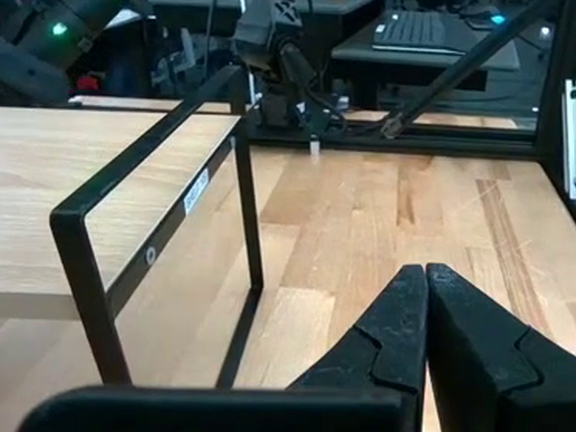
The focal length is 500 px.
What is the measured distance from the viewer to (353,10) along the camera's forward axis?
3.230 feet

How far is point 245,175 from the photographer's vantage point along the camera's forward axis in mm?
371

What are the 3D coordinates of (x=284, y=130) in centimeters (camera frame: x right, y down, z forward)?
(-0.4, -11.7, 69.3)

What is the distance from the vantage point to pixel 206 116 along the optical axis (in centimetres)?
34.8

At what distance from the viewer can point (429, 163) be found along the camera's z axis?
0.64 m

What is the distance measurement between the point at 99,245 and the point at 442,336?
160 millimetres

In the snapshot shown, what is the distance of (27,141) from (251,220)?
0.503 ft

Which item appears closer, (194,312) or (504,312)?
(504,312)

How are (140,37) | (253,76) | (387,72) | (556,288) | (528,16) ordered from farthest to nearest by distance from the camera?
(140,37) → (387,72) → (253,76) → (528,16) → (556,288)

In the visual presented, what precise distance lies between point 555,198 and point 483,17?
0.84m

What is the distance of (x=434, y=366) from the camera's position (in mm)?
89

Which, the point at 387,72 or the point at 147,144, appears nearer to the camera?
the point at 147,144

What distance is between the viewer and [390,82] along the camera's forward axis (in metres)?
0.91

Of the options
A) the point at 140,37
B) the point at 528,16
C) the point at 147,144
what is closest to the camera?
the point at 147,144

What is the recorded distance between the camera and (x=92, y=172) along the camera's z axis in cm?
27.0

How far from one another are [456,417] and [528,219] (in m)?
0.49

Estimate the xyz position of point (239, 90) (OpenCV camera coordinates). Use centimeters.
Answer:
(-3.1, -8.3, 33.5)

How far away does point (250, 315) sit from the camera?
39.5 cm

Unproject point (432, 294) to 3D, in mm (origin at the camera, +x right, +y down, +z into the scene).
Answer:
(25, 14, 86)

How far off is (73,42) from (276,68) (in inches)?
9.32

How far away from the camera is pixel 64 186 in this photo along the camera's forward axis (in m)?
0.26

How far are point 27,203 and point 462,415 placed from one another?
0.734 ft

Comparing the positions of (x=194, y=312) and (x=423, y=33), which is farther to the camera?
(x=423, y=33)
